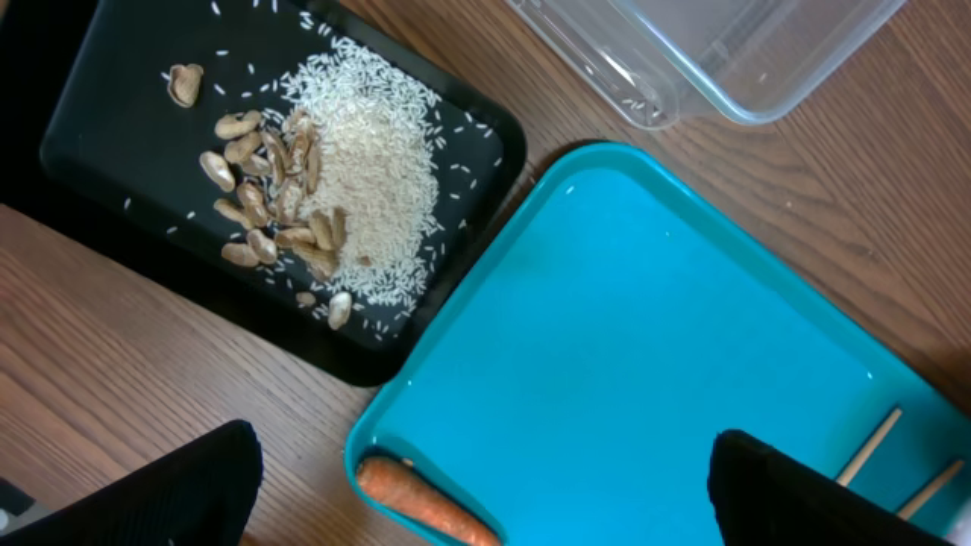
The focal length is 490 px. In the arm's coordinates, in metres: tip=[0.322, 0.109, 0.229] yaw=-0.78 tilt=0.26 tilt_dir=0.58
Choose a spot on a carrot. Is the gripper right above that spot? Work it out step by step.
Carrot: pixel (389, 483)
Spot straight below the gripper: (465, 254)
Error right in the picture ≈ -0.051 m
Error up in the picture ≈ -0.155 m
Picture right, in the arm's axes = (cos(yaw), sin(yaw)) = (cos(-0.78), sin(-0.78)) = (0.711, -0.703)
Picture up, in the arm's axes = (-sin(yaw), cos(yaw)) = (0.703, 0.711)
Move = error right × picture right + error up × picture up = -0.051 × (0.711, -0.703) + (-0.155) × (0.703, 0.711) = (-0.145, -0.074) m
Goal = tip + move = (0.322, 0.109) + (-0.145, -0.074) = (0.177, 0.035) m
Length of the move = √((-0.145)² + (-0.074)²) = 0.163 m
Lined up (within 0.02 m)? 0.163 ≥ 0.02, so no
